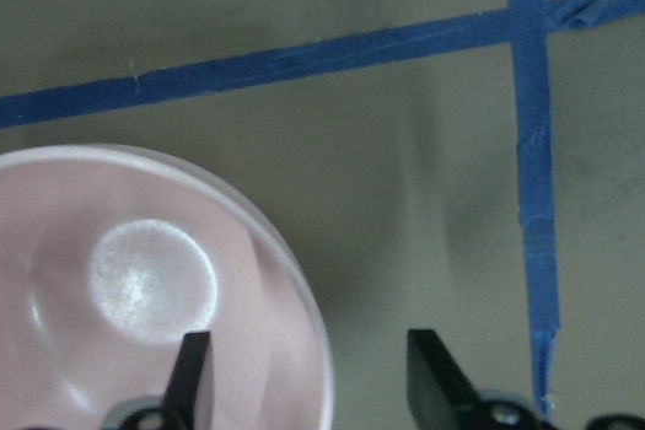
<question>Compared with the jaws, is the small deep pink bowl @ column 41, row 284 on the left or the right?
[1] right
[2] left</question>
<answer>2</answer>
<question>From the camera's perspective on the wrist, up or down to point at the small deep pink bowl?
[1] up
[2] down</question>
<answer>1</answer>
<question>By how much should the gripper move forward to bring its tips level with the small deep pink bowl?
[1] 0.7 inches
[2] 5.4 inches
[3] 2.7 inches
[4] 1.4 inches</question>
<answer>4</answer>
